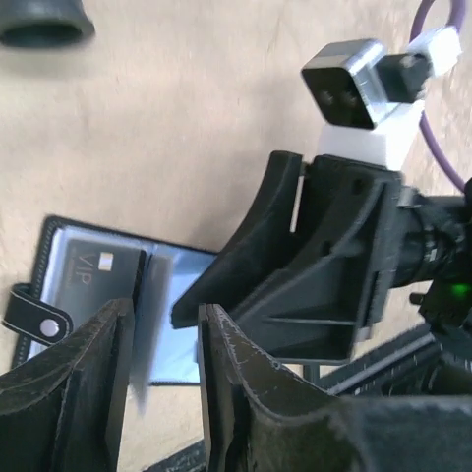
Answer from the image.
To center on the strap, the arm must translate left.
The strap has a depth from the camera of 23 centimeters.
